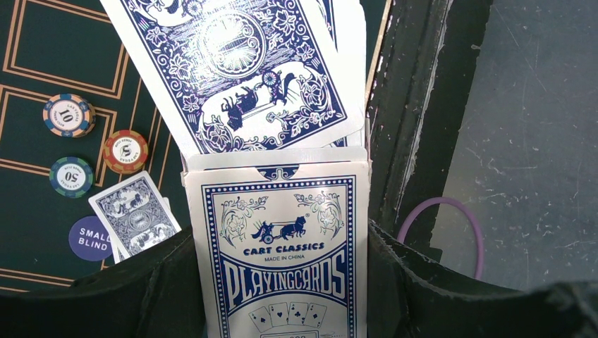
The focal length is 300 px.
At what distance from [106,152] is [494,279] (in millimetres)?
457

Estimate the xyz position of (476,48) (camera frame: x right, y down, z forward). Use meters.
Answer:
(0.197, -0.140, 0.342)

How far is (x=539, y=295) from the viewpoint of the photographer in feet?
0.126

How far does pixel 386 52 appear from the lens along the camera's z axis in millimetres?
334

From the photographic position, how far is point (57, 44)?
294 millimetres

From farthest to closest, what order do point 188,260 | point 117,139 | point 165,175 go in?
point 165,175, point 117,139, point 188,260

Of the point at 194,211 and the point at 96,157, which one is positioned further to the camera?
the point at 96,157

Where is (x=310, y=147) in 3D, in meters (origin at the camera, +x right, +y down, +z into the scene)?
(0.002, -0.008, 0.106)

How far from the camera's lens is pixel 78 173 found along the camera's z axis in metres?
0.295

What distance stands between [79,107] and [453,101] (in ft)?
1.272

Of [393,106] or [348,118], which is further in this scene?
[393,106]

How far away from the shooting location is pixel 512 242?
36.5 centimetres

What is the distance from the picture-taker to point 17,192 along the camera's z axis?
0.981ft

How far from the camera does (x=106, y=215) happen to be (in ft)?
1.006

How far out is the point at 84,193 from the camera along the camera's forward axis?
297 mm

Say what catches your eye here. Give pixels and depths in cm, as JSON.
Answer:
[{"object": "blue-and-white playing card box", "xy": [278, 233], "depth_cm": 11.0}]

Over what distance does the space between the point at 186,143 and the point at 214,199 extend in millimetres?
21

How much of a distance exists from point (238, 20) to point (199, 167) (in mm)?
50
